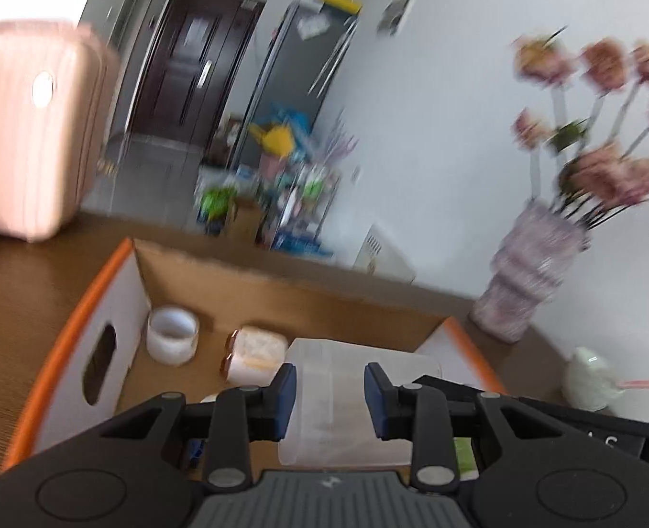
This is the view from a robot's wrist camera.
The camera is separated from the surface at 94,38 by 270 mm.
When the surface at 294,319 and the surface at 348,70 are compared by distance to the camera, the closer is the surface at 294,319.
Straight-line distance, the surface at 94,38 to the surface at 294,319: 379 mm.
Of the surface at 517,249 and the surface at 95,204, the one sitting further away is the surface at 95,204.
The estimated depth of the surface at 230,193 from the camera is 2402 mm.
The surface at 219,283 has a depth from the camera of 303 mm.
